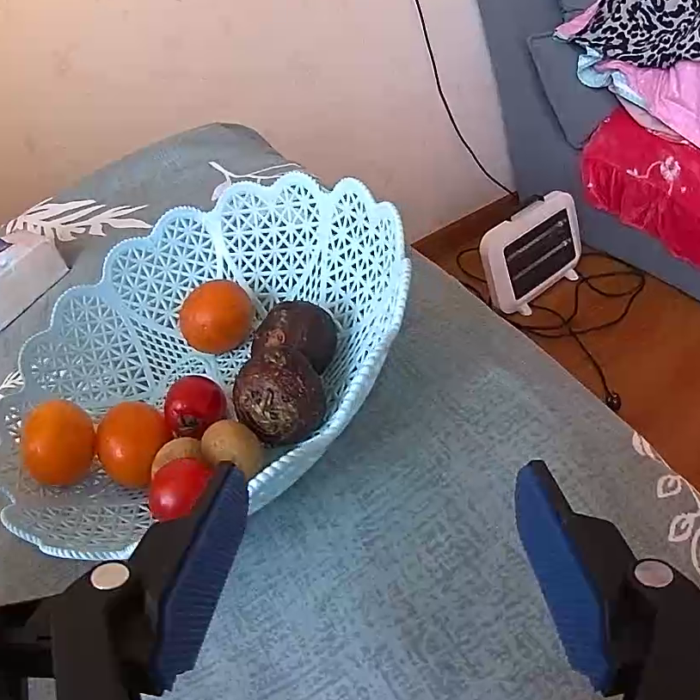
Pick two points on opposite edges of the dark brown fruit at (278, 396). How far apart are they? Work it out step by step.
Physical size ≈ 3.5 cm
Opposite edges: (244, 423), (314, 370)
Apparent size = √((314 - 244)² + (423 - 370)²) = 88 px
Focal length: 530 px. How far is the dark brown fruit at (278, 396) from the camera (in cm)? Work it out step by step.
Depth = focal length · physical size / apparent size = 530 · 3.5 / 88 = 21.1 cm
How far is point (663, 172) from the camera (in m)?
1.056
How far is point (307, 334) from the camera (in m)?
0.219
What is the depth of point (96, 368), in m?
0.266
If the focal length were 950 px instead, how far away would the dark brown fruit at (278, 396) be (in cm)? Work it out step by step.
Depth = focal length · physical size / apparent size = 950 · 3.5 / 88 = 37.8 cm
